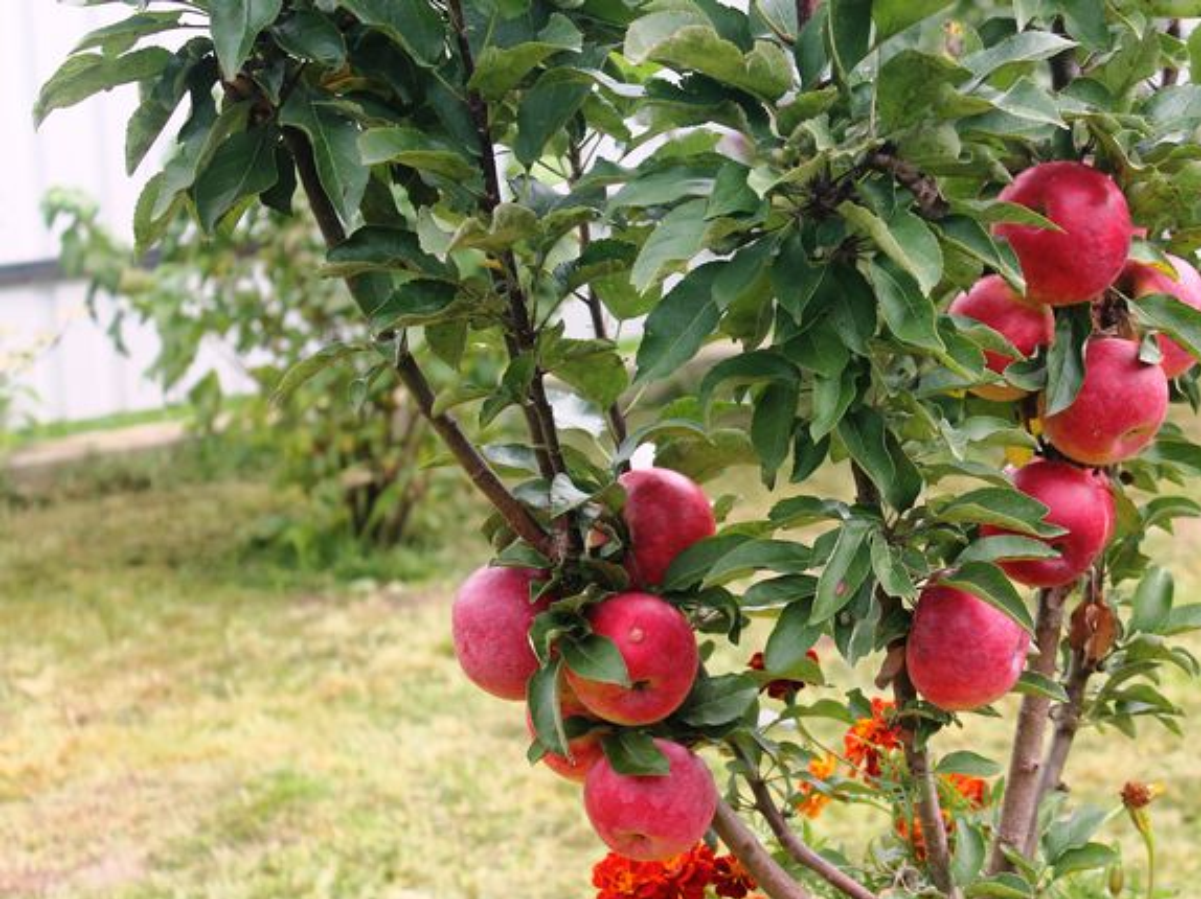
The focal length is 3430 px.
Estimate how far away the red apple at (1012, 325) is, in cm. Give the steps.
Edges: (999, 275), (1000, 402)
Physical span: about 6.7 cm
Span in the image = sqrt((1000 - 999)^2 + (402 - 275)^2) = 127 px
Distance = focal length * physical span / span in the image = 3430 * 6.7 / 127 = 181.0 cm
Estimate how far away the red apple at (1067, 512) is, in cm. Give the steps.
Edges: (1055, 458), (1055, 588)
Physical span: about 7.0 cm
Span in the image = 588 - 458 = 130 px
Distance = focal length * physical span / span in the image = 3430 * 7.0 / 130 = 184.7 cm
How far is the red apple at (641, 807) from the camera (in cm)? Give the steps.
Edges: (582, 798), (717, 798)
Physical span: about 7.2 cm
Span in the image = 717 - 582 = 135 px
Distance = focal length * physical span / span in the image = 3430 * 7.2 / 135 = 182.9 cm
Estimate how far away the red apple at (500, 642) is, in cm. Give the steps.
Edges: (504, 565), (498, 698)
Physical span: about 7.0 cm
Span in the image = sqrt((504 - 498)^2 + (698 - 565)^2) = 133 px
Distance = focal length * physical span / span in the image = 3430 * 7.0 / 133 = 180.5 cm
